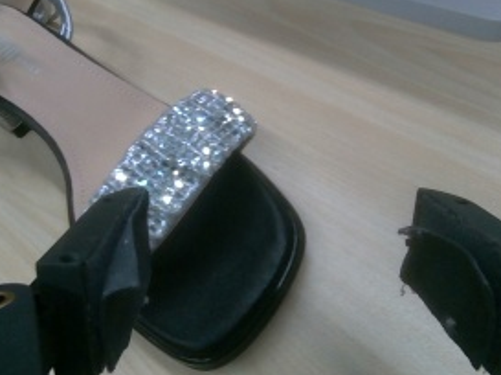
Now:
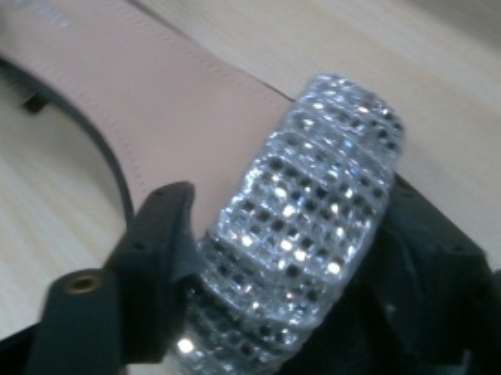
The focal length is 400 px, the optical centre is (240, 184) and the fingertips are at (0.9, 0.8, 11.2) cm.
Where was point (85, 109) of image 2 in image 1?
[46, 126]
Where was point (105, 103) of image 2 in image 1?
[60, 121]
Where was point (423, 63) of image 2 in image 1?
[288, 83]
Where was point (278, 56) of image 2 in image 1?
[189, 90]
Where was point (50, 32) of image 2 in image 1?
[28, 76]
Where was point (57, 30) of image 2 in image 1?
[33, 75]
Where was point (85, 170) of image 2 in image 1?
[52, 180]
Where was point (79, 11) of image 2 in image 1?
[49, 63]
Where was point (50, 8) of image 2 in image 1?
[29, 61]
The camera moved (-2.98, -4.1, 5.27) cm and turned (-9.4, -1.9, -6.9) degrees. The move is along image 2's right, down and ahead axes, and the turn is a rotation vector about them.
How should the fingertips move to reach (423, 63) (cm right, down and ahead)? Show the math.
In image 1: (288, 83)
Lens distortion: small
Corrected for the turn = (288, 83) rotated by (9.4, 1.9, 6.9) degrees = (321, 17)
Shift in x = 321 - 423 = -102 px
Pixels from centre = 321 - 240 = 81 px
Depth = (focal length * move right - pixels from centre * move ahead) / shift = (400 * (-2.98) - 81 * 5.27) / (-102) = (-1192 - 426.87) / (-102) = -1618.87 / (-102) = 15.9 cm
Right of the camera = (x - centre x) * depth / focal length = (423 - 240) * 15.9 / 400 = 7.3 cm
Down from the camera = (y - centre y) * depth / focal length = (63 - 184) * 15.9 / 400 = -4.8 cm
From the fingertips = (right, down, depth) - fingertips = (7.3, -4.8, 15.9) - (0.9, 0.8, 11.2) = (6.4, -5.6, 4.7) cm
Between the fingers? no
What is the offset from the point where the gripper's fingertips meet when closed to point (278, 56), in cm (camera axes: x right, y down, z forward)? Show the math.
In image 1: (189, 90)
Lens distortion: small
Corrected for the turn = (189, 90) rotated by (9.4, 1.9, 6.9) degrees = (216, 13)
Shift in x = 216 - 278 = -62 px
Pixels from centre = 216 - 240 = -24 px
Depth = (focal length * move right - pixels from centre * move ahead) / shift = (400 * (-2.98) - (-24) * 5.27) / (-62) = (-1192 - (-126.48)) / (-62) = -1065.52 / (-62) = 17.2 cm
Right of the camera = (x - centre x) * depth / focal length = (278 - 240) * 17.2 / 400 = 1.6 cm
Down from the camera = (y - centre y) * depth / focal length = (56 - 184) * 17.2 / 400 = -5.5 cm
From the fingertips = (right, down, depth) - fingertips = (1.6, -5.5, 17.2) - (0.9, 0.8, 11.2) = (0.7, -6.3, 6.0) cm
Between the fingers? no
